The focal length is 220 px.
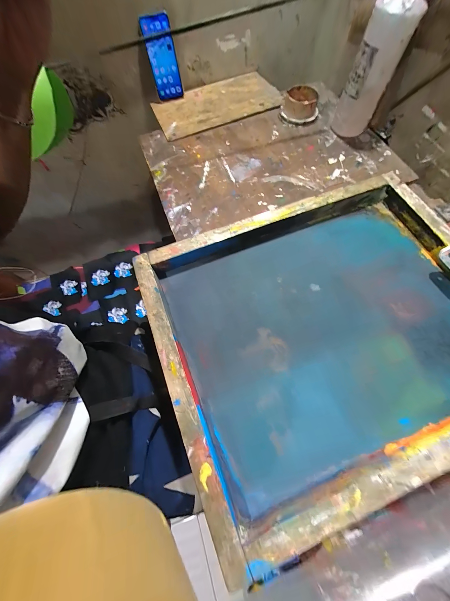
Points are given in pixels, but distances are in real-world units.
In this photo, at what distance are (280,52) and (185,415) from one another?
1.031 meters

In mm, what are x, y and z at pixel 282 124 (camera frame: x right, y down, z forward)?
(151, -464, 594)

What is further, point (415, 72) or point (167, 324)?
point (415, 72)

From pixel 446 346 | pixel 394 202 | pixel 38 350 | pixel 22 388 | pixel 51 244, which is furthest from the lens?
pixel 51 244

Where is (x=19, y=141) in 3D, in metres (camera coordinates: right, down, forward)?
(-0.242, -0.186, 0.264)

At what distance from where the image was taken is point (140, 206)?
1020 mm

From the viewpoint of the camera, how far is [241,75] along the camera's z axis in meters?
0.731

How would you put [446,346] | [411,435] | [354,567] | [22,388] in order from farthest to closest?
[446,346], [411,435], [354,567], [22,388]

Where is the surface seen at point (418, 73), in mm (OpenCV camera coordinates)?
(425, -496, 492)

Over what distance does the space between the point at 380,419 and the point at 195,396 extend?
0.904 ft

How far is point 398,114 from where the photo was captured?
552 mm

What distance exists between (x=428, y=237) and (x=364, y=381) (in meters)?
0.309

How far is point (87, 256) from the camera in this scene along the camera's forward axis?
1.116m

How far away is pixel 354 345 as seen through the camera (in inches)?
14.66

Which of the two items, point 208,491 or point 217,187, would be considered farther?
point 217,187

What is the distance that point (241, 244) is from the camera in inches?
17.26

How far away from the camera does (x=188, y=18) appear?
1.894 ft

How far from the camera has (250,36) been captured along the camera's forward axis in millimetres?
645

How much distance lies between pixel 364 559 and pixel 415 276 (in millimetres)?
431

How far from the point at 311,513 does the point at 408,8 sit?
0.777 metres

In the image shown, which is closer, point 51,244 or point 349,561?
point 349,561

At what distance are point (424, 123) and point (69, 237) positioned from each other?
49.41 inches

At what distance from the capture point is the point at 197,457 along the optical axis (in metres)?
0.288
